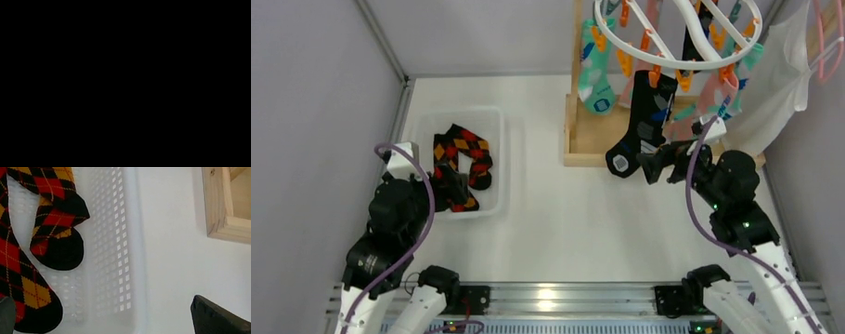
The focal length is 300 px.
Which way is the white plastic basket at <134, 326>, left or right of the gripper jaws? Right.
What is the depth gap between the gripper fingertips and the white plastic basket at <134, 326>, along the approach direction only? Approx. 7.0 centimeters.
